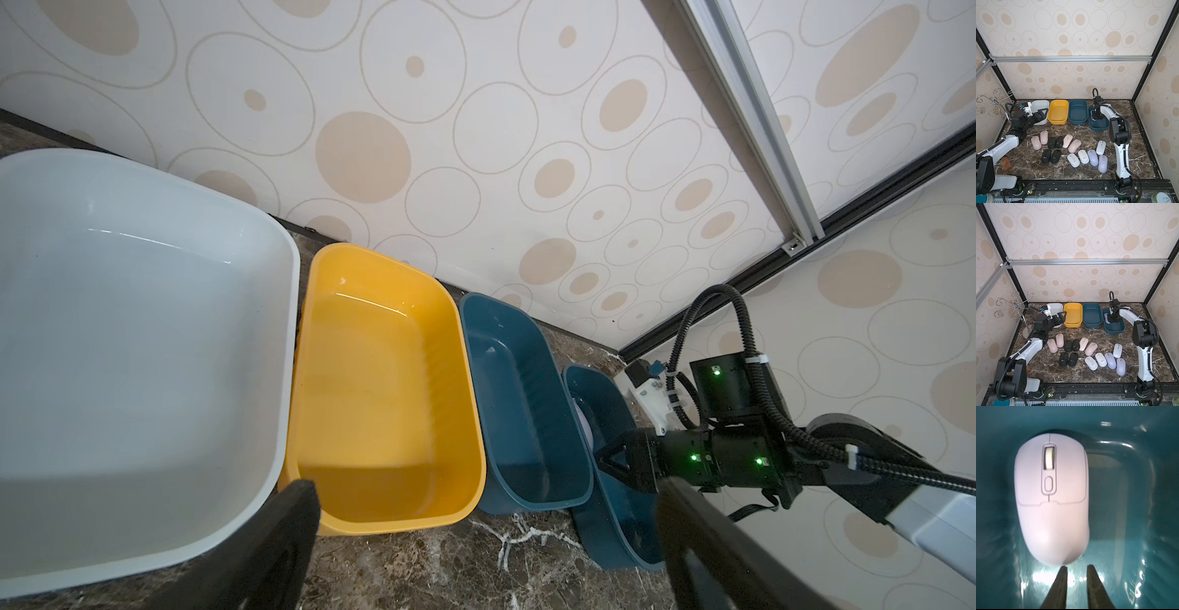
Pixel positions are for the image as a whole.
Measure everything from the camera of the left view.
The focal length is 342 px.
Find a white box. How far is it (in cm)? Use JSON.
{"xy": [131, 317], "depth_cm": 25.1}
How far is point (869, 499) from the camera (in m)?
0.273
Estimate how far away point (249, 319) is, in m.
0.302
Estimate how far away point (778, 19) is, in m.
0.372
